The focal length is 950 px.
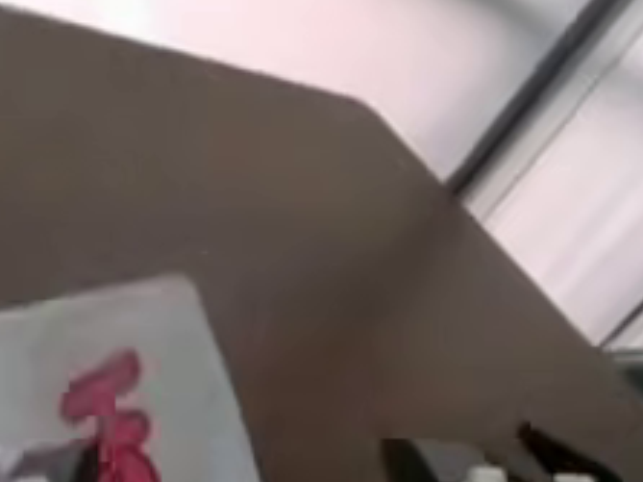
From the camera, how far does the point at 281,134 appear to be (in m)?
0.791

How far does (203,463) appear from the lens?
1.424 feet

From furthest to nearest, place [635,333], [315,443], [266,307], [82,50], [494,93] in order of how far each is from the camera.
[635,333] > [494,93] > [82,50] > [266,307] > [315,443]

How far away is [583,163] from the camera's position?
1.590 meters

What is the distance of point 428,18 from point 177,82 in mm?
558

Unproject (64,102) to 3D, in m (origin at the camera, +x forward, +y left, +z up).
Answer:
(0.612, 0.170, 0.092)

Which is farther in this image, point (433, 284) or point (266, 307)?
point (433, 284)

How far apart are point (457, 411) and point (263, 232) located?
0.173 meters

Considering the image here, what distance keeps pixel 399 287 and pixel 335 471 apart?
0.237m

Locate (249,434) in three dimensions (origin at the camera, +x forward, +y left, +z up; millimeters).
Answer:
(482, 38, -98)

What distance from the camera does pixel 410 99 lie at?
130.2 centimetres

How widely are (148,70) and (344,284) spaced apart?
228mm

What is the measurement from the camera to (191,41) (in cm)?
104.9

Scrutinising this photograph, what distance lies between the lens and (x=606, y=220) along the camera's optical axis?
1.772m

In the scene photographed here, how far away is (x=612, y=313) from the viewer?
207.2 centimetres

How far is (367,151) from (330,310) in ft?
0.958

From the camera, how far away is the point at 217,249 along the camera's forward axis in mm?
594

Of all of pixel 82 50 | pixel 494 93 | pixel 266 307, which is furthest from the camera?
pixel 494 93

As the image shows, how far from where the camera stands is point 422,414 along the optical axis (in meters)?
0.601

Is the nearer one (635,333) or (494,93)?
(494,93)

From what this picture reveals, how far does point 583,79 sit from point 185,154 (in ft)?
2.981

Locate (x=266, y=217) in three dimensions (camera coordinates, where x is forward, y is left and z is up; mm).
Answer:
(666, 40, 16)

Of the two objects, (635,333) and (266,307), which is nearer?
(266,307)
